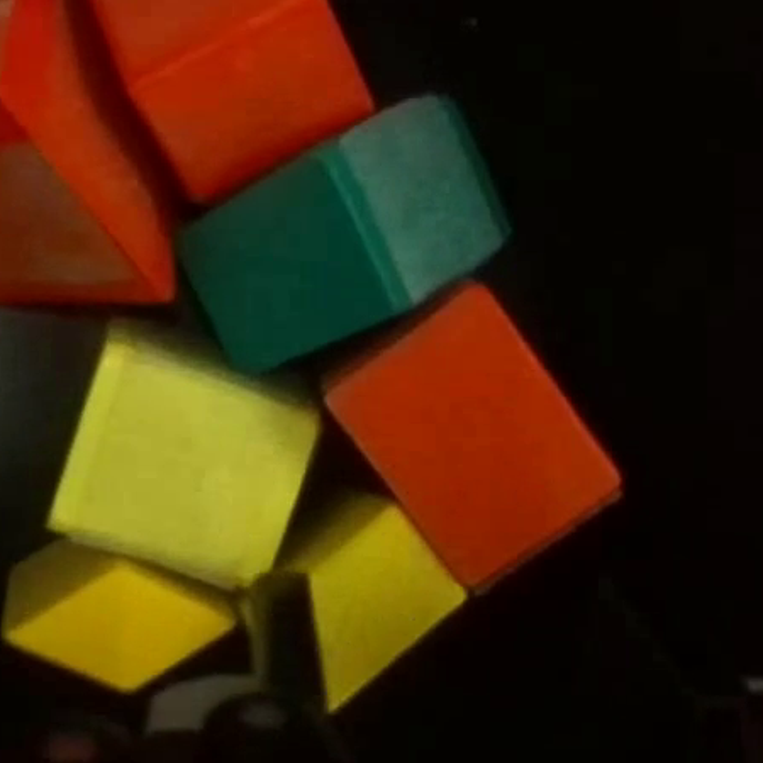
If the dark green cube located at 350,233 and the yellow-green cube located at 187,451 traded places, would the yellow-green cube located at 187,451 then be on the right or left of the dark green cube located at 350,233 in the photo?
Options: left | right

right

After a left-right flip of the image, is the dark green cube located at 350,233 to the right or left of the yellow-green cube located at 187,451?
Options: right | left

left

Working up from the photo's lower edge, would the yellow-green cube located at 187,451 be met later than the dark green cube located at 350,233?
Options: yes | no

no

